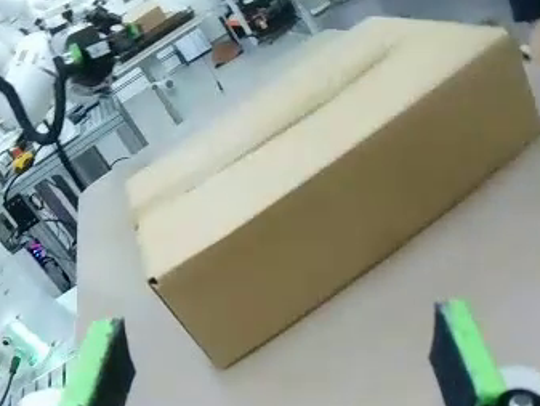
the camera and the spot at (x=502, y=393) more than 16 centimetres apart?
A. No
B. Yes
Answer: A
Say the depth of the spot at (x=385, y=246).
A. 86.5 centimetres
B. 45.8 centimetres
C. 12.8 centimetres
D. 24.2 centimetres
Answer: B
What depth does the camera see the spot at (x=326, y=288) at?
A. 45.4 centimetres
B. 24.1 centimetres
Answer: A
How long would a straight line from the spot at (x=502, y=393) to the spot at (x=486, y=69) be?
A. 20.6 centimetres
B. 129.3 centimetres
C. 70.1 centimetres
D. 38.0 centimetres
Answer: D
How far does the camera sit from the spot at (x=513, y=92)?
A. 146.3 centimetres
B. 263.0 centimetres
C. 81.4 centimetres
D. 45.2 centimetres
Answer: D
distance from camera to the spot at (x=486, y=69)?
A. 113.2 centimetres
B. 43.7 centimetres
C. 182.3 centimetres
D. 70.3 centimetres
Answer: B
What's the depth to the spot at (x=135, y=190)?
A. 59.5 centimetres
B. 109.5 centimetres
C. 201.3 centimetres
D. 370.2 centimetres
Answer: A
